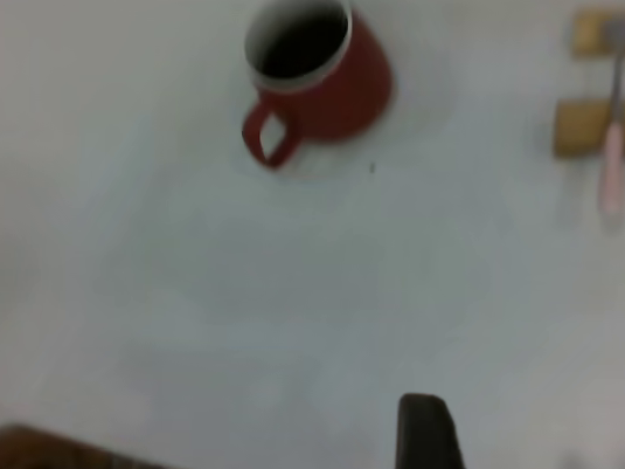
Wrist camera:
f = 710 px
**please estimate depth for the spot at (325, 413)**
46.6 cm

**Would you say the spot at (91, 153) is behind the spot at (533, 350), depth-wise, from the camera's view? Reply YES or NO.**
YES

**From the camera, how far is the spot at (35, 468)?**
53.4 cm

**I'd like the distance from the camera to the spot at (359, 73).**
47.9 cm

**What's the as-the-crow-flies distance from the spot at (293, 14) to the spot at (325, 413)?**
27.7 cm

